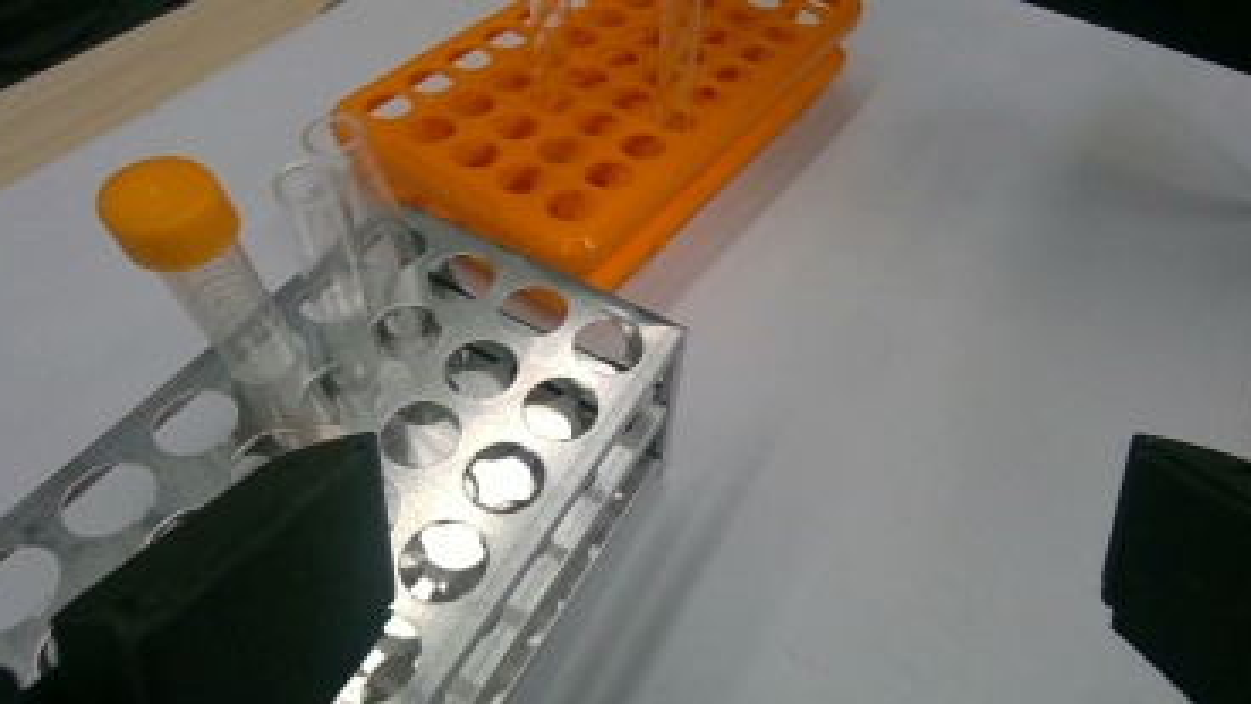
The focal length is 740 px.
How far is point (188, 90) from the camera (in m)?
0.355
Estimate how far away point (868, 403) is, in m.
0.288
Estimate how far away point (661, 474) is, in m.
0.259
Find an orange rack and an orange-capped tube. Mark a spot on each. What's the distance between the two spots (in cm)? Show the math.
Orange rack: at (555, 171), depth ≈ 27.2 cm
Orange-capped tube: at (161, 202), depth ≈ 13.7 cm
Difference across the image ≈ 7.1 cm
Depth difference = 27.2 - 13.7 = 13.5 cm
Distance = √(difference across the image² + depth difference²) = √(7.1² + 13.5²) = 15.3 cm
